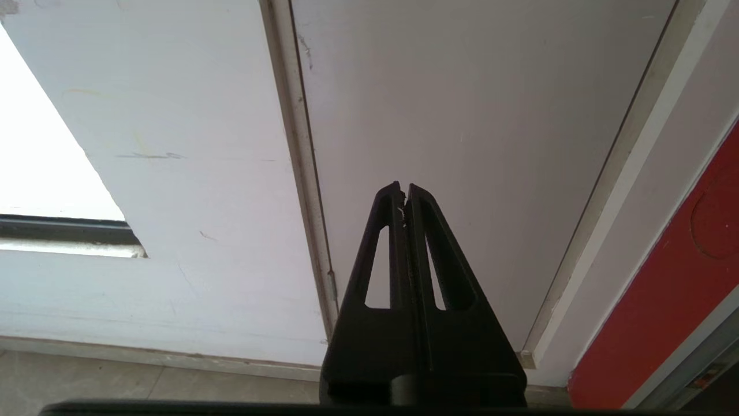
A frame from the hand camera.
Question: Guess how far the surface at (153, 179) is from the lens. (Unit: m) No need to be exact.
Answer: 0.71 m or so.

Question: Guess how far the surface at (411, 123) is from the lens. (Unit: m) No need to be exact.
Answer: 0.58 m or so.

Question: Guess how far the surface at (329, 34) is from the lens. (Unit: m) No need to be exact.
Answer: 0.52 m or so.

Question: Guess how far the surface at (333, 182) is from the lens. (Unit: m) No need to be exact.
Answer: 0.68 m or so.

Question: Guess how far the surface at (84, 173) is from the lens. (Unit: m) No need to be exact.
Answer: 0.79 m or so.

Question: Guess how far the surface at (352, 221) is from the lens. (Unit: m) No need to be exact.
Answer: 0.73 m or so.

